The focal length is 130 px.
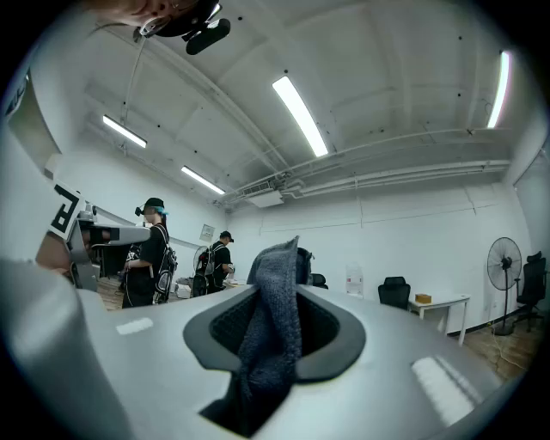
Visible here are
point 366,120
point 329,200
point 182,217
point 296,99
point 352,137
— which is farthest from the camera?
point 182,217

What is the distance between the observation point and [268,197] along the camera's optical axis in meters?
3.258

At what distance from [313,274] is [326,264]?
2.362 ft

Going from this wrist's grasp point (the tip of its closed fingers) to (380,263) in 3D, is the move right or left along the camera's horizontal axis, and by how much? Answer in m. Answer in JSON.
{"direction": "right", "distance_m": 1.800}

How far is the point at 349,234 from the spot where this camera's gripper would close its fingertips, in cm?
267.1

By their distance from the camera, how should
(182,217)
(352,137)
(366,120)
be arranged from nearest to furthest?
(366,120) → (352,137) → (182,217)

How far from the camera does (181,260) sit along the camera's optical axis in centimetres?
336.1

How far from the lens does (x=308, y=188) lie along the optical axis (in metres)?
2.549

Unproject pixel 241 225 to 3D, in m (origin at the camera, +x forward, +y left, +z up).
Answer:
(4.399, 1.169, -0.221)

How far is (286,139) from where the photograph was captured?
2.415 m

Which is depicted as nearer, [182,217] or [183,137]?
[183,137]

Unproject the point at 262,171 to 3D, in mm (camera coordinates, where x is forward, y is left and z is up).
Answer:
(3245, 340, 1247)

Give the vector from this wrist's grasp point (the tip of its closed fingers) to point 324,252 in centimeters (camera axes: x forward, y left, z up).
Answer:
(239.3, -100.1, -62.0)

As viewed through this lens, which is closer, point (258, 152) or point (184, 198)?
point (258, 152)

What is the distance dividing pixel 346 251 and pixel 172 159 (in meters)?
4.764

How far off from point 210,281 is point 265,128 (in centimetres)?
291.7

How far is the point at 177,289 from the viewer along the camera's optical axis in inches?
103.00

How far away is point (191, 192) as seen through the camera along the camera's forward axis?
3.847 metres

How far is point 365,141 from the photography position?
215.2 cm

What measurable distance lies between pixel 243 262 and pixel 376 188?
3.898 m

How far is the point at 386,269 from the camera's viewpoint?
5.574 ft

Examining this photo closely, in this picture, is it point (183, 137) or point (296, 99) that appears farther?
point (183, 137)

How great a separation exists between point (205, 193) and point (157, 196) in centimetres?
152.6

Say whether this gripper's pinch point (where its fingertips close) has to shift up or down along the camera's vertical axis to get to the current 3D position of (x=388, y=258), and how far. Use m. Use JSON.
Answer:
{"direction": "down", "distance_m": 0.614}

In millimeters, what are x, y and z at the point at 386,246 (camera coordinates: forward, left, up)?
(1834, -1937, -473)

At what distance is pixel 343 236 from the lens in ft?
7.824

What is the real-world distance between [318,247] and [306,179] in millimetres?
1719
